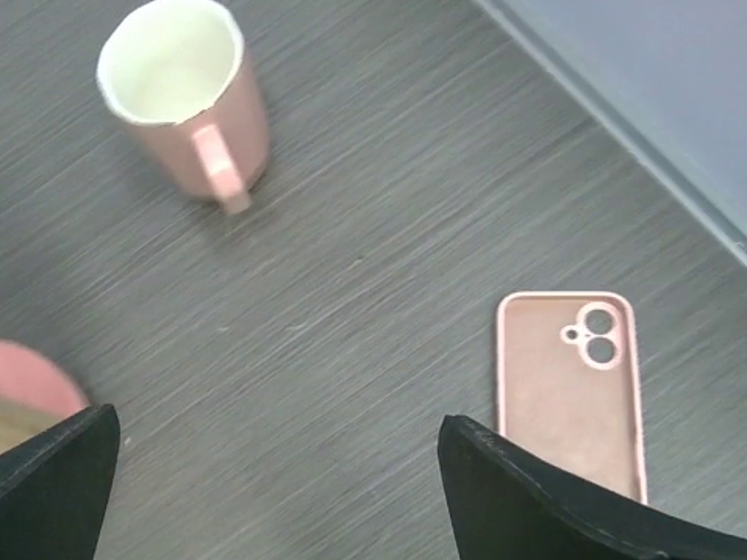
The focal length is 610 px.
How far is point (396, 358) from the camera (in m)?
0.379
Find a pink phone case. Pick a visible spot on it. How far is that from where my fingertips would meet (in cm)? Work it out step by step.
Where the fingertips would meet: at (275, 433), depth ≈ 14.9 cm
Pink phone case: at (569, 390), depth ≈ 35.5 cm
Ahead = object depth - fingertip depth = 35.5 - 14.9 = 20.6 cm
Right of the fingertips ≈ 16.8 cm
Down from the fingertips ≈ 0.0 cm
Straight-line distance = √(ahead² + right² + down²) = √(20.6² + 16.8² + 0.0²) = 26.6 cm
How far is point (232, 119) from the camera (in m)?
0.329
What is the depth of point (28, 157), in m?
0.472
